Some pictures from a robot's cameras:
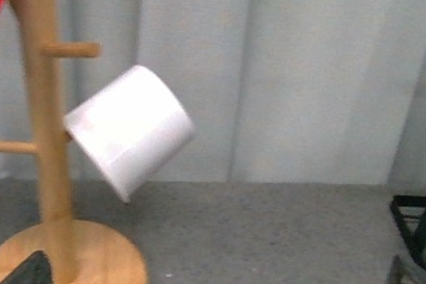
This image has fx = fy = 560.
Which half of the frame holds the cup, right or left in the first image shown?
left
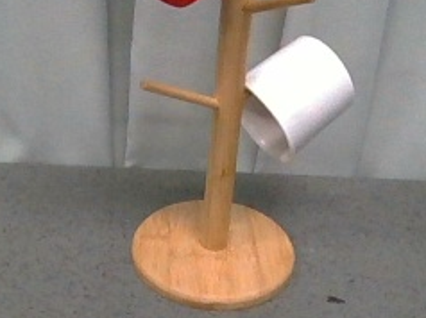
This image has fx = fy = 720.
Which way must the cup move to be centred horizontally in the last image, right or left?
left
